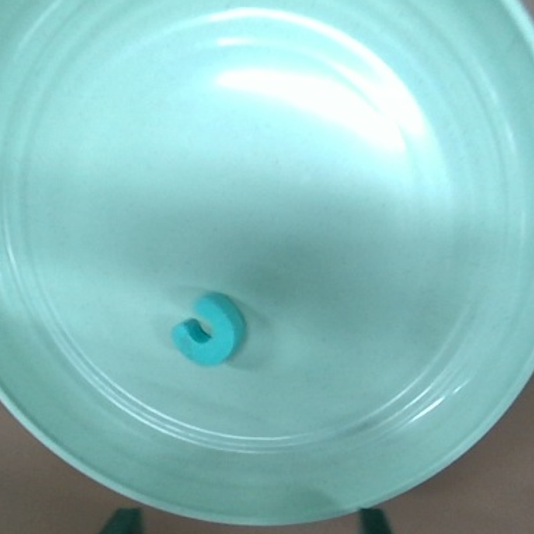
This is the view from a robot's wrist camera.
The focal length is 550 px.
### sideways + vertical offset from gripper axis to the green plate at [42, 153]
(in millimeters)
left 67 mm and up 117 mm

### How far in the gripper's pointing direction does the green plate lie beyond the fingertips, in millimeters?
approx. 20 mm

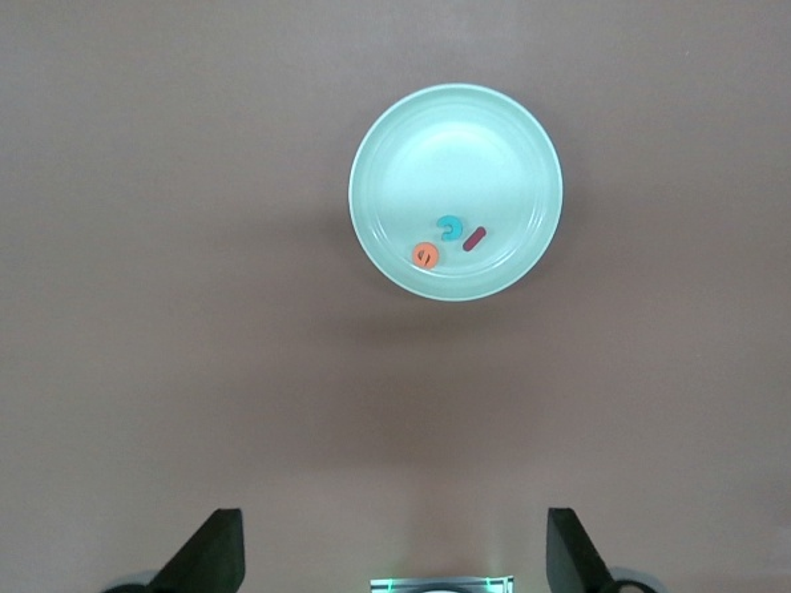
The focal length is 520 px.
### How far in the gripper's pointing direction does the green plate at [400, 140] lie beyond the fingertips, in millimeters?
approx. 329 mm

